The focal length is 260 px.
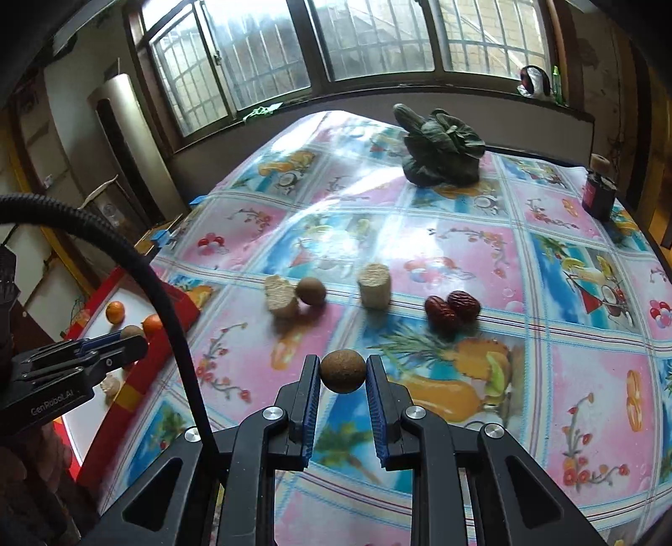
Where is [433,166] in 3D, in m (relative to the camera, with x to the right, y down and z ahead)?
(0.141, -0.197, 0.331)

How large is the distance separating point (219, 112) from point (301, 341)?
6.570ft

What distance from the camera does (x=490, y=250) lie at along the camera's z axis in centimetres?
22.5

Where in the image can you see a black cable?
(139, 261)

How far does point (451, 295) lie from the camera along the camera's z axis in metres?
0.183

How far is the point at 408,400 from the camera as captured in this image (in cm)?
8.7

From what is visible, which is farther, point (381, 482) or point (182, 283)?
point (182, 283)

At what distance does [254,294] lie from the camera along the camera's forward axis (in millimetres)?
256

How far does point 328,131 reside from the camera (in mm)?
432

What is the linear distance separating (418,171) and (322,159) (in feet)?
0.545

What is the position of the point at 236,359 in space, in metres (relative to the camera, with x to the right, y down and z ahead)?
(-0.087, 0.052, 0.206)

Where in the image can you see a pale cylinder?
(374, 287)

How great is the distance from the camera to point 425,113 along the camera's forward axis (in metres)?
0.896

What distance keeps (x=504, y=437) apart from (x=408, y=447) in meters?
0.031

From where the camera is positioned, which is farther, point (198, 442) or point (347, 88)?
point (347, 88)

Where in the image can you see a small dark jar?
(599, 195)

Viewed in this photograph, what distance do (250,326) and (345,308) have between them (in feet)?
0.293

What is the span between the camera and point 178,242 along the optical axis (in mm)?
351

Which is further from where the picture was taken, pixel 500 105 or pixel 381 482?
pixel 500 105

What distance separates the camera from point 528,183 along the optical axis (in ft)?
1.000
